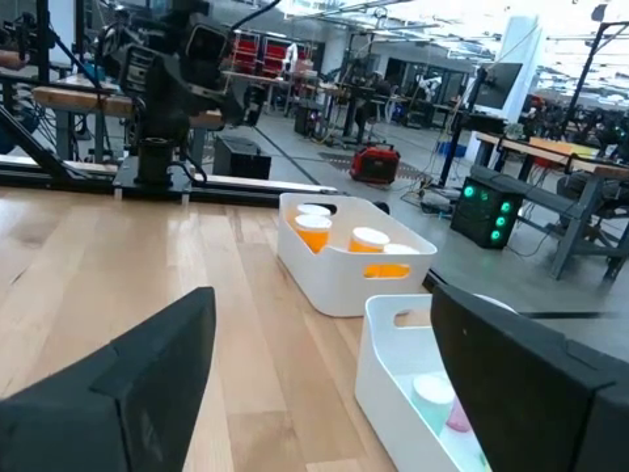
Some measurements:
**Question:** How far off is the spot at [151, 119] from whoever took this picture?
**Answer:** 64.5 cm

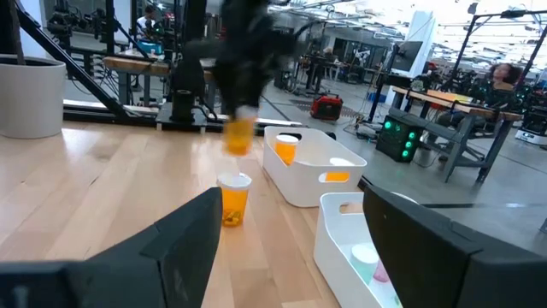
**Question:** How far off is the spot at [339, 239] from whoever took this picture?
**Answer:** 38.1 cm

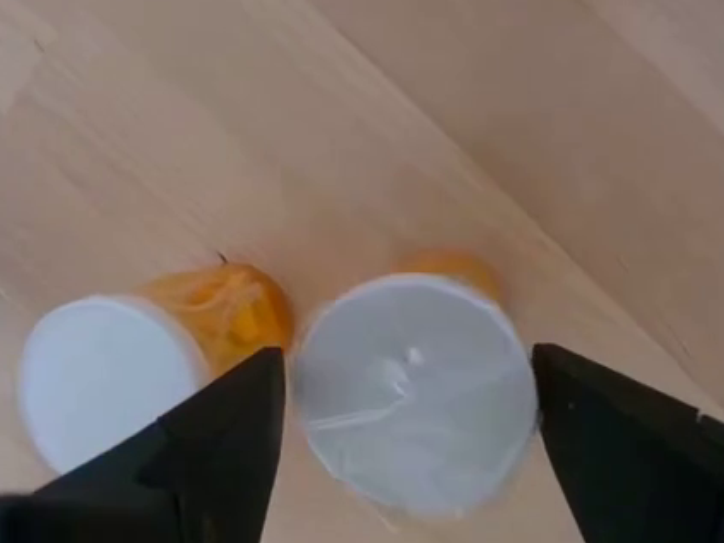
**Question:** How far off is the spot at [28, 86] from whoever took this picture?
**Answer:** 18.4 cm

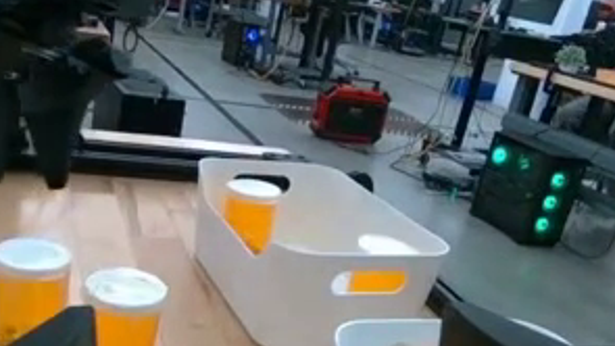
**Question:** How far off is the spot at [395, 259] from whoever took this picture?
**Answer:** 46.3 cm

